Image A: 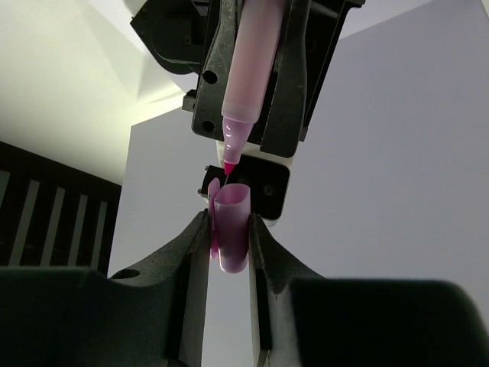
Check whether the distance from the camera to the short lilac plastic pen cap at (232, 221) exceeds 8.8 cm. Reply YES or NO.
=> YES
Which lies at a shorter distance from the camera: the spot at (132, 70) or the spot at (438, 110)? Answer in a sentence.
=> That's the spot at (438, 110).
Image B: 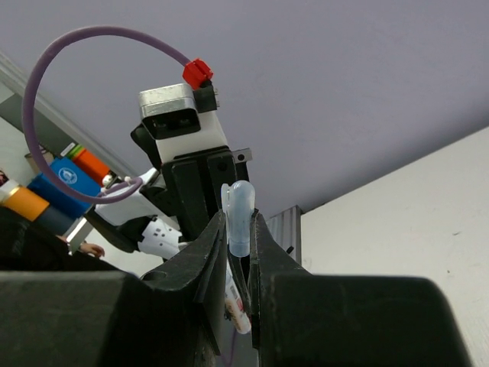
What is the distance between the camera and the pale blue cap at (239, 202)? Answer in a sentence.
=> I'd estimate 13 cm.
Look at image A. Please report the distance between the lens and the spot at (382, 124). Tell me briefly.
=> Estimated at 74 cm.
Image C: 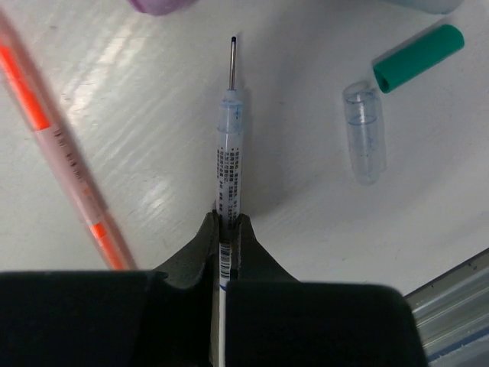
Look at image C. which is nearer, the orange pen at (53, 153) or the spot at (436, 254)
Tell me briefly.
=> Should be the orange pen at (53, 153).
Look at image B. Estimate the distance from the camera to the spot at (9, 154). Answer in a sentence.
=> I'd say 247 cm.
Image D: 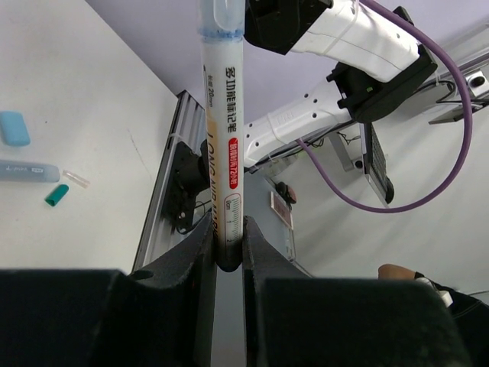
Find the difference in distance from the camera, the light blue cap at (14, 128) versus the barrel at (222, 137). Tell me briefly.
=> Roughly 26 cm.
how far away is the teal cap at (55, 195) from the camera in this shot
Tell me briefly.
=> 37 cm from the camera.
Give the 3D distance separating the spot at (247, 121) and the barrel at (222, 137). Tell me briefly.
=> Best guess: 78 cm.
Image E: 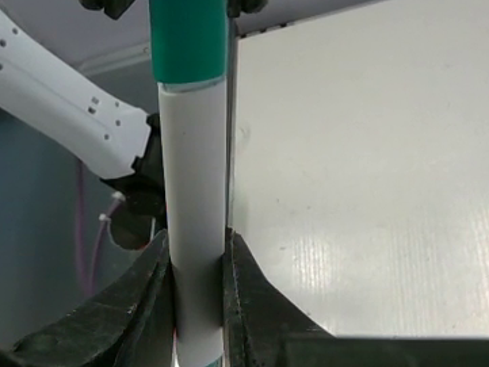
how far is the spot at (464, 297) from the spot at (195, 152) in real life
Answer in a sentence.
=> It's about 44 cm.
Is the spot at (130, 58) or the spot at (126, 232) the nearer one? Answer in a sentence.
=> I'd say the spot at (126, 232).
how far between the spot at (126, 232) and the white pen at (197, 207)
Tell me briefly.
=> Around 55 cm.
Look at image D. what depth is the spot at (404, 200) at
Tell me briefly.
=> 127 cm.
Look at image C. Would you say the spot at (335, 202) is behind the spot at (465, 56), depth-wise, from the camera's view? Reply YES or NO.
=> YES
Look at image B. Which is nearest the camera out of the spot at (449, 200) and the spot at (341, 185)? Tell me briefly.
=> The spot at (449, 200), it seems.
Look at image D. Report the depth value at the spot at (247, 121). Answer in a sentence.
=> It's about 85 cm away.
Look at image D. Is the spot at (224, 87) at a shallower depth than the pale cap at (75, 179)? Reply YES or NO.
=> YES
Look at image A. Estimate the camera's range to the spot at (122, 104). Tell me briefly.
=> Estimated at 103 cm.
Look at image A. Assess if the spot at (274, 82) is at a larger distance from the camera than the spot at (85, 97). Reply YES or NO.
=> NO
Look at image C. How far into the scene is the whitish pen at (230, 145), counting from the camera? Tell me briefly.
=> 12 cm from the camera.
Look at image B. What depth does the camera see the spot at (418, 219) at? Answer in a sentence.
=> It's about 57 cm away.
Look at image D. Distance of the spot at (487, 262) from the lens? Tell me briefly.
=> Somewhere near 169 cm.
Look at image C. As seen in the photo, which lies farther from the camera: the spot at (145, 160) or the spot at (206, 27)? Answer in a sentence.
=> The spot at (145, 160) is farther.
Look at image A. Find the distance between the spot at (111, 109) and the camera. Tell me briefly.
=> Maybe 105 cm.
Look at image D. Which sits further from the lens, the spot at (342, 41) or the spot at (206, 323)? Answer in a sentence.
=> The spot at (342, 41) is further.
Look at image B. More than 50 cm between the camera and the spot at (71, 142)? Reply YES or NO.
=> YES
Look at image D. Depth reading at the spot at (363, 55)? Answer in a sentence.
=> It's roughly 33 cm from the lens.
